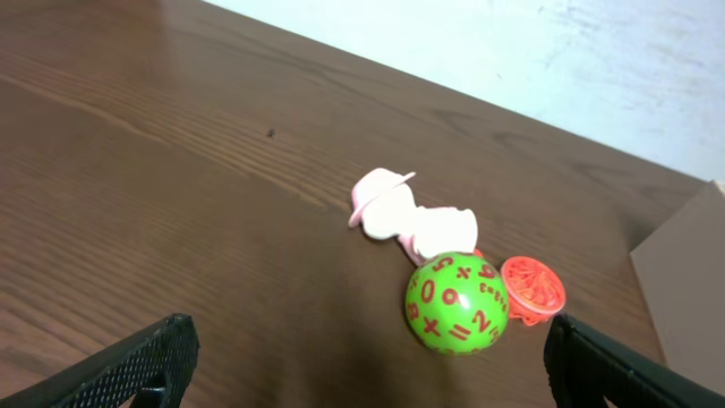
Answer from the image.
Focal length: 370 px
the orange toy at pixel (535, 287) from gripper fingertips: 0.23 m
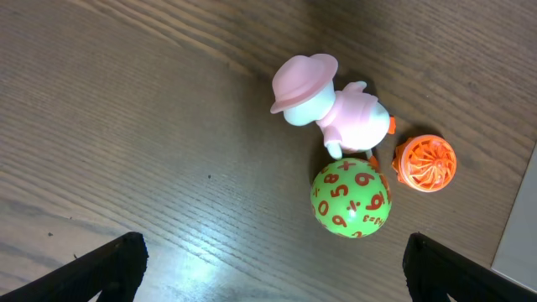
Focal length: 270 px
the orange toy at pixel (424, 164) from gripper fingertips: 0.21 m
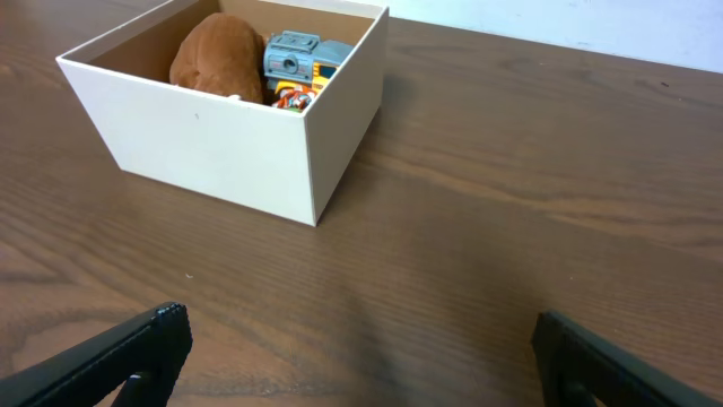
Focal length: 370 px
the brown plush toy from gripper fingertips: 0.29 m
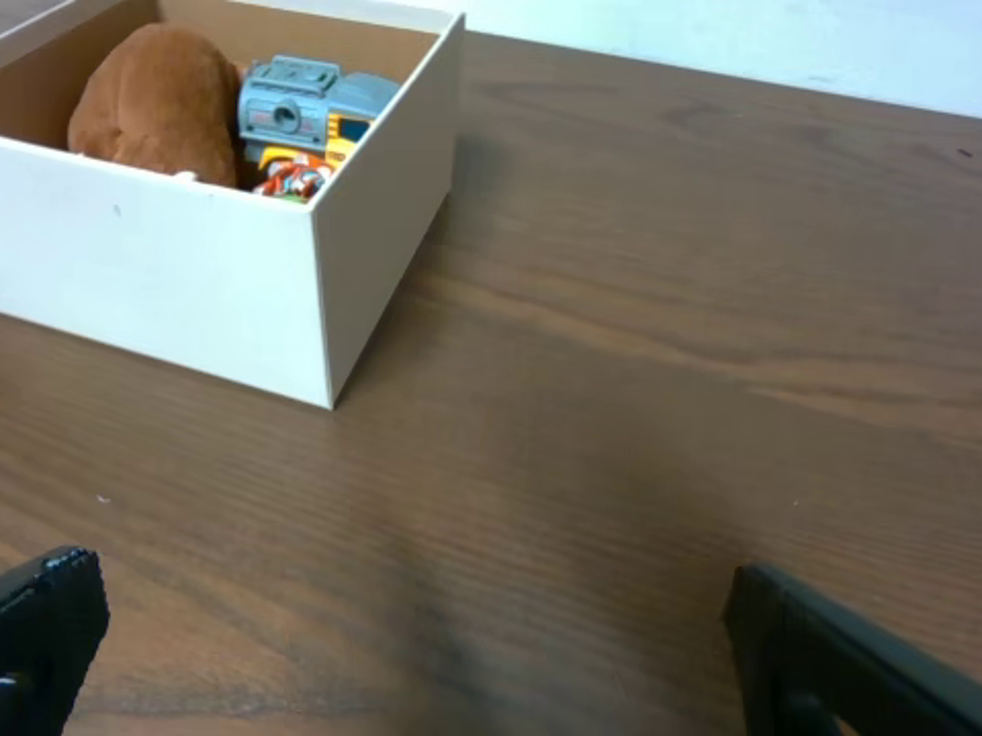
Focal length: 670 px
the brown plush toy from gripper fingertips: 0.29 m
